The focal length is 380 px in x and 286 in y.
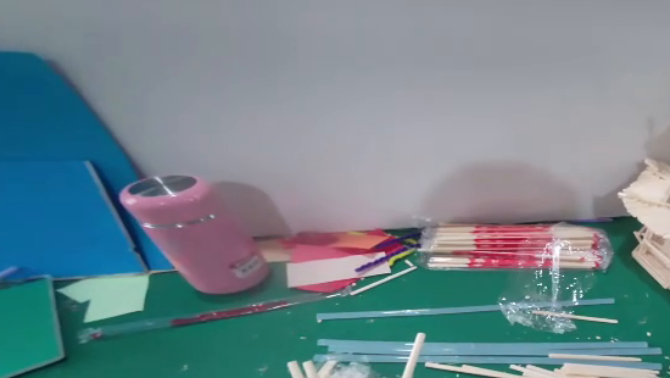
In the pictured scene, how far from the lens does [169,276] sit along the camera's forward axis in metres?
0.502

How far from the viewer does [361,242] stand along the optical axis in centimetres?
48.2

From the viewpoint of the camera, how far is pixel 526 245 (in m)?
0.395

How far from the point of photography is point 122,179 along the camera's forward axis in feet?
1.551

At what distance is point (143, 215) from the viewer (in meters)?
0.394

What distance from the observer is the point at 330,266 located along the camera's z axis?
44.6 cm

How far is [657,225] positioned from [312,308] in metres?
0.360

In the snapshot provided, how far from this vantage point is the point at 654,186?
0.360 meters

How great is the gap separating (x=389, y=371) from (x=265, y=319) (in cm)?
14.6

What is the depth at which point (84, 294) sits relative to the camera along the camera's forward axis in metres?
0.487

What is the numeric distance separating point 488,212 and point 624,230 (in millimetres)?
206

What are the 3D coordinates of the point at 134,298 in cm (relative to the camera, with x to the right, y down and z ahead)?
(-19.1, 15.0, 46.8)

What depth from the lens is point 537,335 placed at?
11.48 inches

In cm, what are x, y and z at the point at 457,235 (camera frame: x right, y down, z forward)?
(13.5, 6.5, 43.8)

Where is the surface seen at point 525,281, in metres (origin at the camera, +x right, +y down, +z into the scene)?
(0.184, 0.119, 0.349)

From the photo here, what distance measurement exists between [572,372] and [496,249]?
0.653 ft
